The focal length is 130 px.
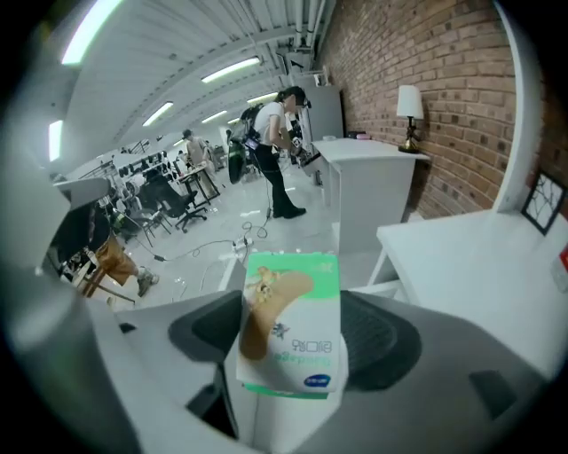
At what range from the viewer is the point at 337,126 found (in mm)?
1664

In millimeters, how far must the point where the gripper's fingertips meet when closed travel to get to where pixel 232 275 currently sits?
124

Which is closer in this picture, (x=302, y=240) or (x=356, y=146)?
(x=356, y=146)

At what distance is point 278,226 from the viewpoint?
5.116 ft

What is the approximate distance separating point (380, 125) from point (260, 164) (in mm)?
1187

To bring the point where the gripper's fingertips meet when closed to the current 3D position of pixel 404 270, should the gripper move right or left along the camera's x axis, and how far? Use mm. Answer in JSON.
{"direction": "right", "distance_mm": 138}

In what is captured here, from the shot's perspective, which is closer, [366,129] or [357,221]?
[357,221]

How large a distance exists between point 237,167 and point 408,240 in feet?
4.222

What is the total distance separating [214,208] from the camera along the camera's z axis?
2.450m

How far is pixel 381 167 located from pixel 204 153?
3.256m

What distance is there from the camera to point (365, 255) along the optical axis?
38.99 inches

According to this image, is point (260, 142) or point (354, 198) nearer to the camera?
point (354, 198)

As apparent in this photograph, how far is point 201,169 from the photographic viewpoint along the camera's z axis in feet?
7.833

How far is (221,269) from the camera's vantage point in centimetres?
121.3

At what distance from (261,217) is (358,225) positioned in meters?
1.278

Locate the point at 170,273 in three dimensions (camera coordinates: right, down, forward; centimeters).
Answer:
(-143.5, 57.4, 128.5)

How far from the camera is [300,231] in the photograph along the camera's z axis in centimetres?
141.0

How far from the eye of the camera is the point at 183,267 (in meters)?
1.333

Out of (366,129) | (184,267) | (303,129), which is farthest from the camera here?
(303,129)

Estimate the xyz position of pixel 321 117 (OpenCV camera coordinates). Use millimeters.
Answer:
(489, -1593, 1602)

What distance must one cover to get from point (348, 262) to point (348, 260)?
2.5 cm

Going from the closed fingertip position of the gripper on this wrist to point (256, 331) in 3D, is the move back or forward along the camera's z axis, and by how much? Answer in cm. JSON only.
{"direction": "back", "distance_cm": 3.6}

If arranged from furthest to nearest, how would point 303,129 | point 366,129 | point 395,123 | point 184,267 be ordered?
point 303,129 > point 184,267 > point 366,129 > point 395,123

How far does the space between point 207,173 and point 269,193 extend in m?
1.528

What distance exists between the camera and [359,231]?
0.875 metres

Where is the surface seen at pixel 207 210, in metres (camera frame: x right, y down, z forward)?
(-1.620, -0.326, 2.443)

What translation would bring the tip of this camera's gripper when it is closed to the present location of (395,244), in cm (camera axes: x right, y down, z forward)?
(14.7, -3.0, 4.1)
